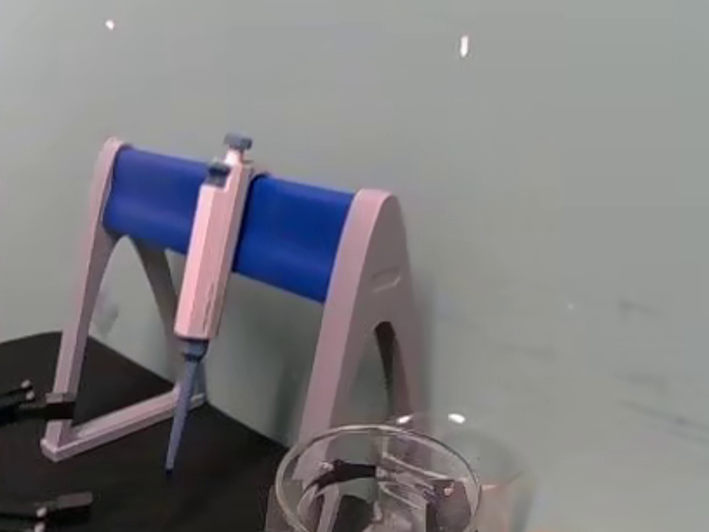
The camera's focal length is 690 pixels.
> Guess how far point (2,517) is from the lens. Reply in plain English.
Along the camera's viewing axis, point (2,517) is 14 inches out.
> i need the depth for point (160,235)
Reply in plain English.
Point (160,235) sits 21 inches from the camera.
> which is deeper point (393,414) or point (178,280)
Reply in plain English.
Comparing point (178,280) and point (393,414), the more distant object is point (178,280).
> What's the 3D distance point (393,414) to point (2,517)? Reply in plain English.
The distance separating point (393,414) and point (2,517) is roughly 10 inches.
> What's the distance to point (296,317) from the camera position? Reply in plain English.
In camera coordinates, point (296,317) has a depth of 24 inches.
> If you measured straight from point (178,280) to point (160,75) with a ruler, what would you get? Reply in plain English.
The segment joining point (178,280) and point (160,75) has a length of 8 inches.
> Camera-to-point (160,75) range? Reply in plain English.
The distance from the camera to point (160,75) is 26 inches.
